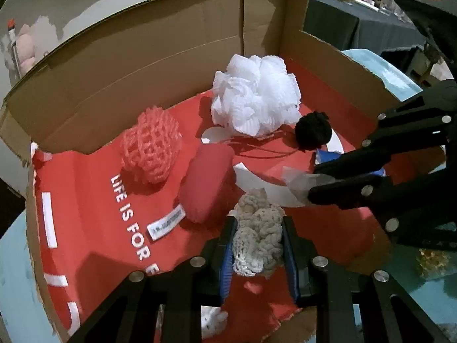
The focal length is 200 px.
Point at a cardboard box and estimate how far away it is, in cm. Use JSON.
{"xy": [179, 58], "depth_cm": 18.8}
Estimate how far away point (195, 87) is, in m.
0.23
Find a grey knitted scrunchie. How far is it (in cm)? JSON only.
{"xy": [257, 234], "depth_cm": 10.6}
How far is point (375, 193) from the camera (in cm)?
10.0
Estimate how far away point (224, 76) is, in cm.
18.9
